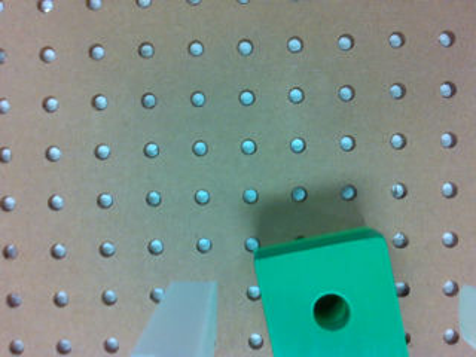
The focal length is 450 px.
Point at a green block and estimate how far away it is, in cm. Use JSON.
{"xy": [329, 298], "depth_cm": 22.0}
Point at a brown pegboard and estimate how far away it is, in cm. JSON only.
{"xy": [421, 64], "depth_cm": 22.5}
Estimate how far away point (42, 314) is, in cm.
23.4
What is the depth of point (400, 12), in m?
0.225
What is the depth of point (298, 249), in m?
0.207
